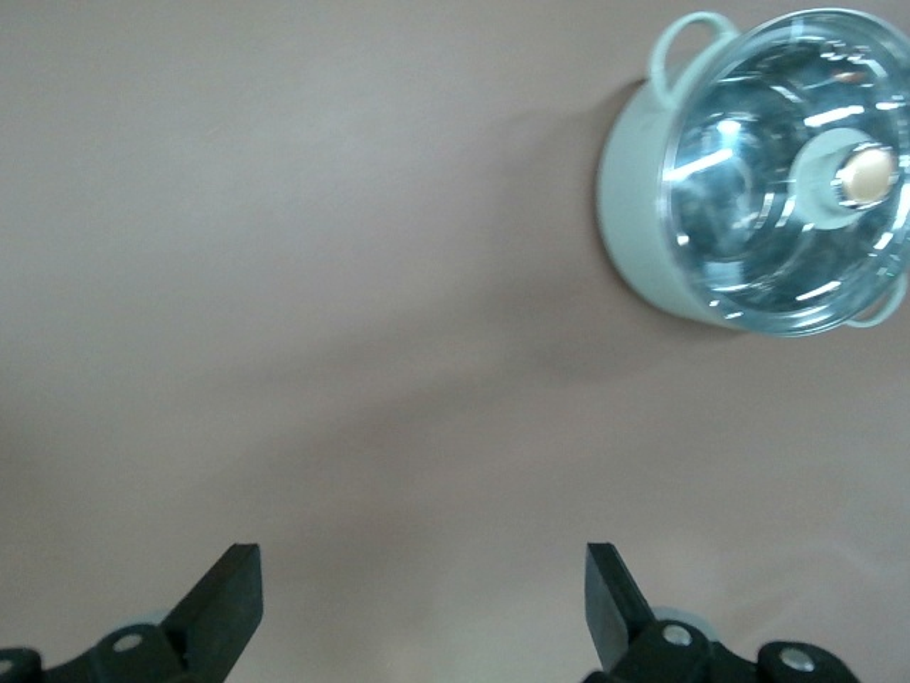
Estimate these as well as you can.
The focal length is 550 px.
Q: To set a sponge in the same half of the image as the tan knob, should the robot put it in the right or left half?
(a) right
(b) left
A: (a) right
Q: If this photo were printed and then turned round through a half circle, which side would the lid be on, left or right?
(a) right
(b) left
A: (b) left
Q: Were the lid moved across to the gripper's other side, would it appear left of the gripper in the image?
(a) no
(b) yes
A: (b) yes
